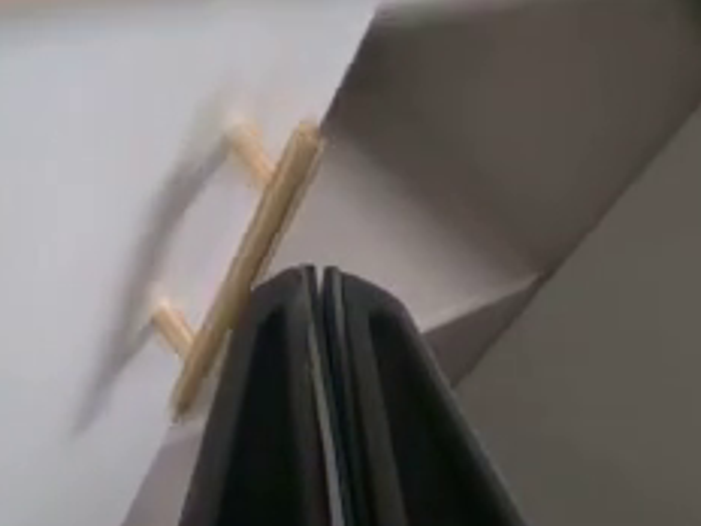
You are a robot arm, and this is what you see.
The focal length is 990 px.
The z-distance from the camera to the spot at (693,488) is seventy-five centimetres.
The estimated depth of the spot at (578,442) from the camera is eighty centimetres.
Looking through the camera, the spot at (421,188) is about eighty centimetres away.
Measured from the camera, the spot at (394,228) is seventy-five centimetres away.
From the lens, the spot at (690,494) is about seventy-six centimetres away.
